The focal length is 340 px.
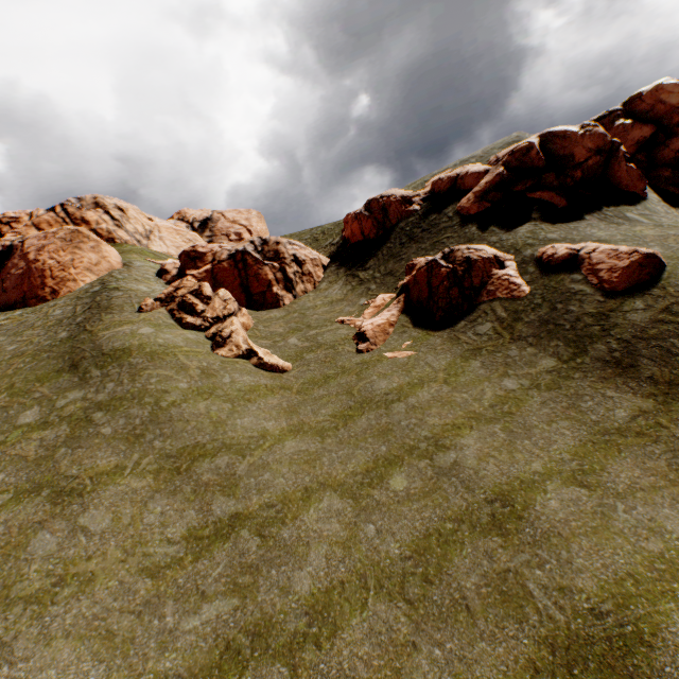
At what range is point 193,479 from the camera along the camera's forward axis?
1213 centimetres

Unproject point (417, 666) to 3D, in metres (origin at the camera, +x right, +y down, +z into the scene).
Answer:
(1.70, 7.14, 7.40)

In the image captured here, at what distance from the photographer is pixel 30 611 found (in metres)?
8.68

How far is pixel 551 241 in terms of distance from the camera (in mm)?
19000

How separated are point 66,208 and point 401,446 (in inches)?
2138

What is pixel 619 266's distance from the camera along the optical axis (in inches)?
602

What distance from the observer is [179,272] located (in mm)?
29844

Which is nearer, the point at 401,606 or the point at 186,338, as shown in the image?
the point at 401,606

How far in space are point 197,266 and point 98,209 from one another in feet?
98.2

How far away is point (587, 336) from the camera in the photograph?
1427cm

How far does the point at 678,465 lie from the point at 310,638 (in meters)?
11.2

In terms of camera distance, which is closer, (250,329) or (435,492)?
(435,492)

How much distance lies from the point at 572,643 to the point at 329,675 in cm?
520

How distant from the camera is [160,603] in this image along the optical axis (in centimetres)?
897

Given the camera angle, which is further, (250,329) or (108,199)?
(108,199)

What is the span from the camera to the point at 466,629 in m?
7.75

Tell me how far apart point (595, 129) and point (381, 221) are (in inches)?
616

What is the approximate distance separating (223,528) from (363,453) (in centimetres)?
524

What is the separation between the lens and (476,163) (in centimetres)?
2819

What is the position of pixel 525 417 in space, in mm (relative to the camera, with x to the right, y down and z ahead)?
(6873, 2878, 12531)

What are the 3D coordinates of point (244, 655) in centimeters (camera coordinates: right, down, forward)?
(-222, 739, 795)

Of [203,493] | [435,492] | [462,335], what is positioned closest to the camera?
[435,492]

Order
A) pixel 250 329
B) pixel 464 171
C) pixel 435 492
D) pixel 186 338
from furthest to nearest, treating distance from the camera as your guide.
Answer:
pixel 464 171 → pixel 250 329 → pixel 186 338 → pixel 435 492
